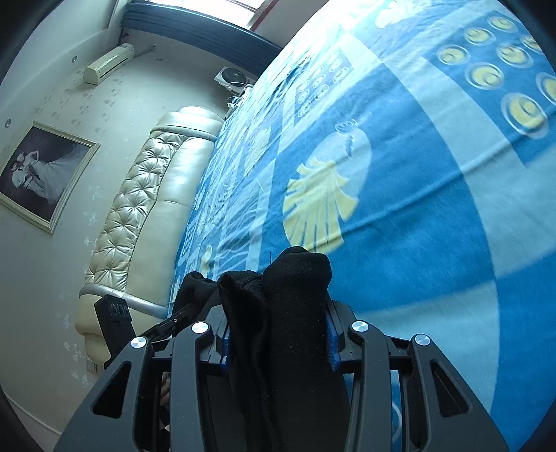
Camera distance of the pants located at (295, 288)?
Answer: 9.2 centimetres
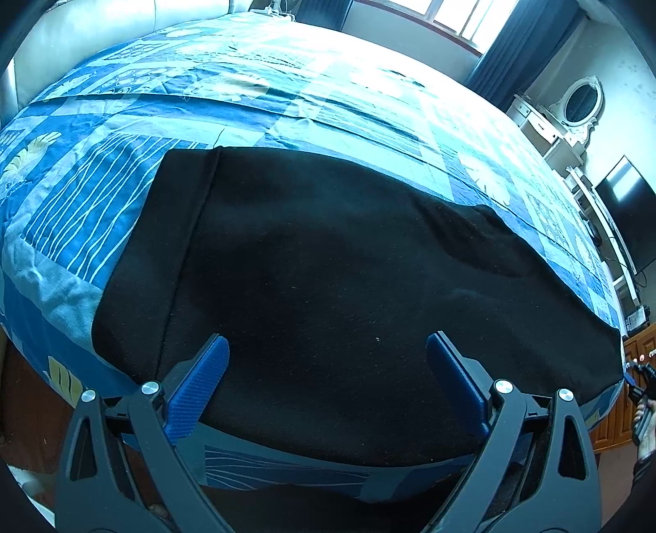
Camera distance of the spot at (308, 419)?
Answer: 9.5 centimetres
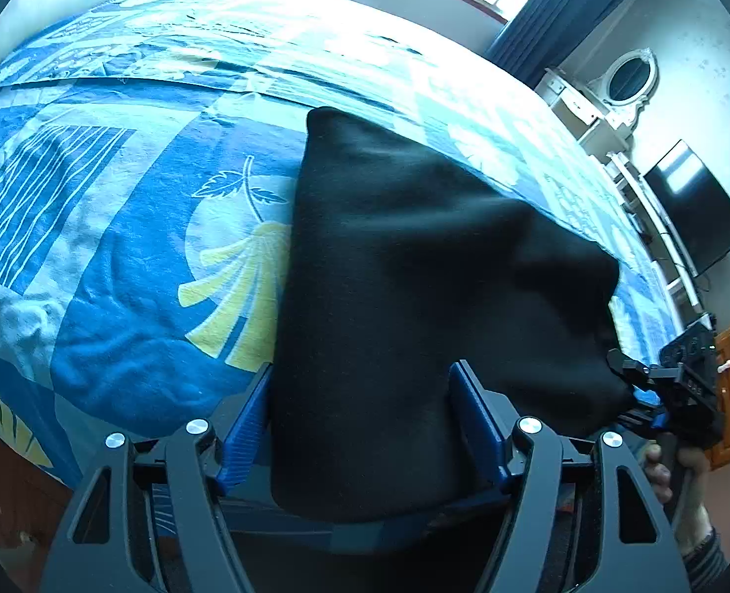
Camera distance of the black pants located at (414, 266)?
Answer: 15.2 centimetres
